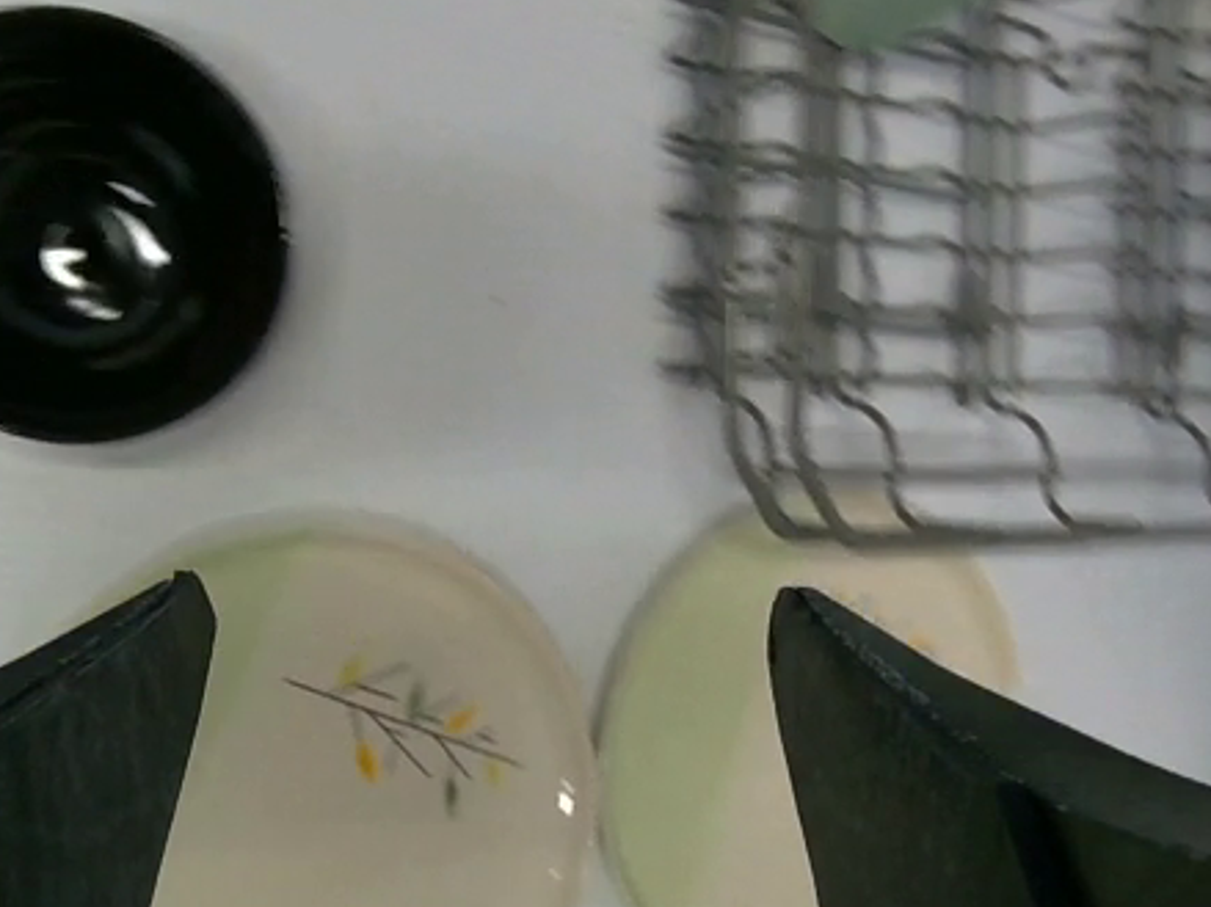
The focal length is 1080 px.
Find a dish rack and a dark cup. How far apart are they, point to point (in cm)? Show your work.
Dish rack: pixel (1057, 268), depth: about 49.5 cm
Dark cup: pixel (64, 235), depth: about 31.9 cm
Gap across the image: about 38.3 cm
Depth gap = 49.5 - 31.9 = 17.6 cm
Total distance = sqrt(gap across the image^2 + depth gap^2) = sqrt(38.3^2 + 17.6^2) = 42.2 cm
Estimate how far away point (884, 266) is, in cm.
45.5
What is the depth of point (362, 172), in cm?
36.9
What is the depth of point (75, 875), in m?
0.107
